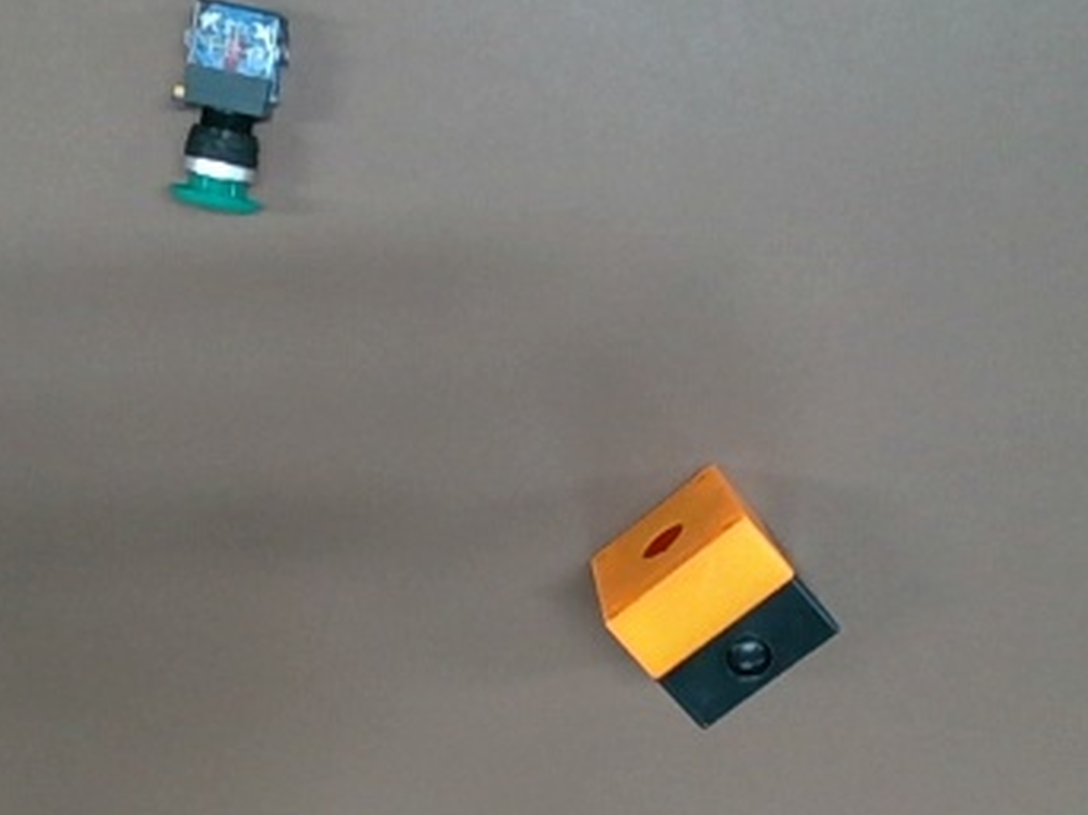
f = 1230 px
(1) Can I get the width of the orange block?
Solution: The real width of the orange block is roughly 7.3 cm.
